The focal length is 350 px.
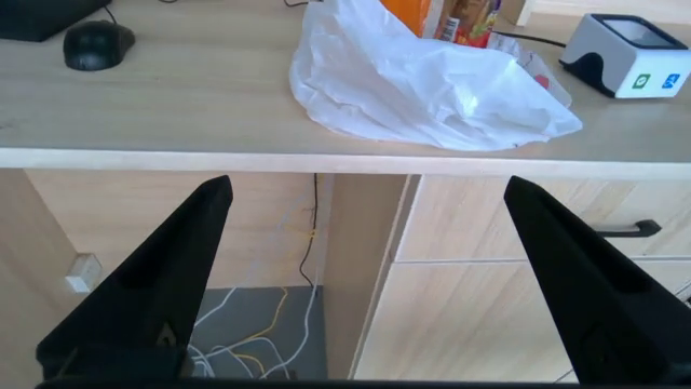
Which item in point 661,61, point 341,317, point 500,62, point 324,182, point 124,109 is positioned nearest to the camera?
point 500,62

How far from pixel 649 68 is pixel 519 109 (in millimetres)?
308

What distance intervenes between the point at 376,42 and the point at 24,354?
1.074 meters

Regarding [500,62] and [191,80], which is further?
[191,80]

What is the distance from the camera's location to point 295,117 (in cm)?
33.1

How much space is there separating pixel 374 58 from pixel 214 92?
182 millimetres

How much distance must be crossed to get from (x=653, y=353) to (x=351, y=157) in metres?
0.244

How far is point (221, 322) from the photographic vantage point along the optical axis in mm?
1108

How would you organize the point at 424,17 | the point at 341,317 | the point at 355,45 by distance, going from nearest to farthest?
the point at 355,45
the point at 424,17
the point at 341,317

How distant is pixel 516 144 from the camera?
311mm

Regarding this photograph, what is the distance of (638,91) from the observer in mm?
438

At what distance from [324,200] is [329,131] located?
0.615 meters

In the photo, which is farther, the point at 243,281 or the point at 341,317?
the point at 243,281

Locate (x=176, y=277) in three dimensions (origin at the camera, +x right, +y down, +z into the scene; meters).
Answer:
(-0.042, 0.018, 0.087)

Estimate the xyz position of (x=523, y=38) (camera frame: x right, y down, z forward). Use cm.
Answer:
(27.7, -26.3, 56.0)

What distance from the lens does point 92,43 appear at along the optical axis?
0.360 m

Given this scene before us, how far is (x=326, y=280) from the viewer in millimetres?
1062

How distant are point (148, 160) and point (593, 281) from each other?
294 millimetres

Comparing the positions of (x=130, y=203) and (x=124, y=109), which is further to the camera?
(x=130, y=203)

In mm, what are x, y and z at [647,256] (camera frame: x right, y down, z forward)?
(393, 67, 469)

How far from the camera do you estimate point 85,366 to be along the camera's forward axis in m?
0.063

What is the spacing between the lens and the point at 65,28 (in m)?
0.421

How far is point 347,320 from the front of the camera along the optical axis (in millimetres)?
690
